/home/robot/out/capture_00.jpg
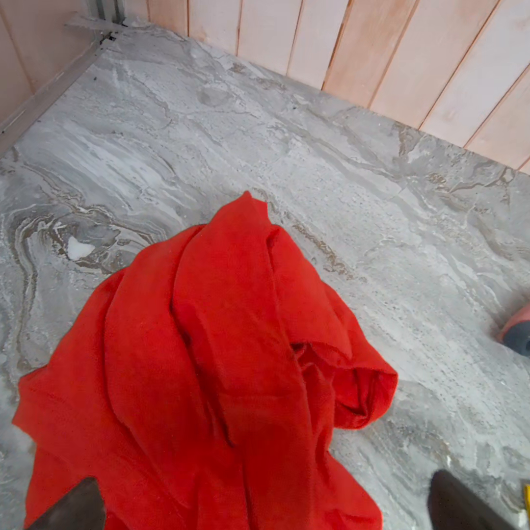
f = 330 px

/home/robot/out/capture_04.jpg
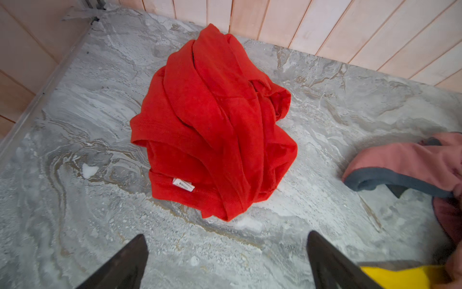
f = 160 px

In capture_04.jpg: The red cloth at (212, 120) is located 0.12 metres from the end effector's fingertips.
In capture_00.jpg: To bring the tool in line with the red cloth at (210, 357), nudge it left.
